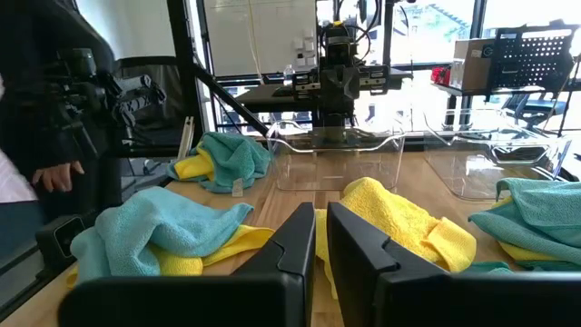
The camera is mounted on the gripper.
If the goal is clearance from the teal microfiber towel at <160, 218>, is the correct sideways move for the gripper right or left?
Right.
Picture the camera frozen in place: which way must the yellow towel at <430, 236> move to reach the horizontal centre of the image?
Left.
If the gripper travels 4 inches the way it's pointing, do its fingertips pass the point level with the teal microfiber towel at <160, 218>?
No.
